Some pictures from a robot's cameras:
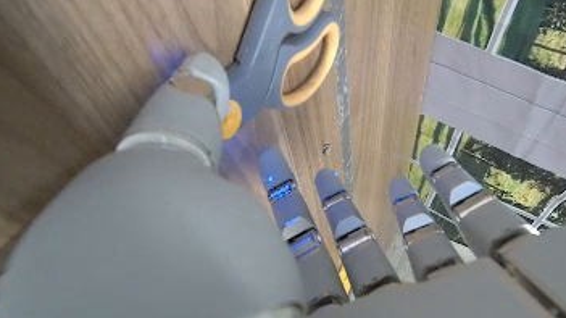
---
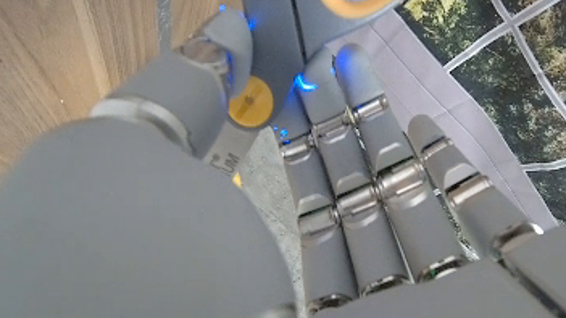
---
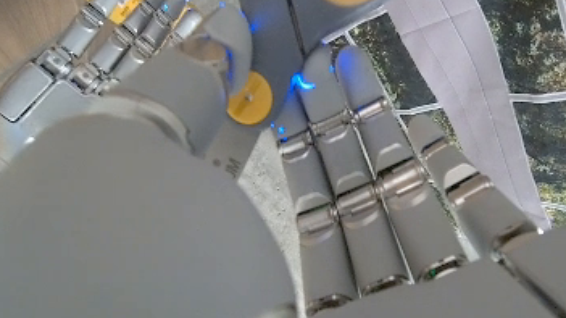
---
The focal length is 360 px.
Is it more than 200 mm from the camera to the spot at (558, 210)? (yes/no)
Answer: Yes
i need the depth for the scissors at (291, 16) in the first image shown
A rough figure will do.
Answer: About 180 mm
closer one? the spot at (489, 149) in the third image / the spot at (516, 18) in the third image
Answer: The spot at (516, 18) in the third image
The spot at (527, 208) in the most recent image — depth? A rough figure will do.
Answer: About 621 mm
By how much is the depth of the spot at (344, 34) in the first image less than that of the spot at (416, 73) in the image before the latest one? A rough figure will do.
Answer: 300 mm
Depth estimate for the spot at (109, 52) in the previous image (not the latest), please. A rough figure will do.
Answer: About 346 mm
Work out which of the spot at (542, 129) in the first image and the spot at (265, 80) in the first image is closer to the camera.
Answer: The spot at (265, 80) in the first image
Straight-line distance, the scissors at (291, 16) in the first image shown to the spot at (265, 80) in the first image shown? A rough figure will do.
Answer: About 31 mm
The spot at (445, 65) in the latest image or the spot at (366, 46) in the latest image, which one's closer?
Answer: The spot at (445, 65) in the latest image
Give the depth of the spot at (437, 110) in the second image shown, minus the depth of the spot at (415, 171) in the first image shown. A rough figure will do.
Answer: -149 mm
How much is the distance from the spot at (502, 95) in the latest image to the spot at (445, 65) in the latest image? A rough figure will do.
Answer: About 107 mm
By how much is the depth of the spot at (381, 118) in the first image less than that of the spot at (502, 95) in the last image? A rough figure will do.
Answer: 130 mm
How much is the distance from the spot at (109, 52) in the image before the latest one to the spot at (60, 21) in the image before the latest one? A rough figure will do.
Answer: About 72 mm
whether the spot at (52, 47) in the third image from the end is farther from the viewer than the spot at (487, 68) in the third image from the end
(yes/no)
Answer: No
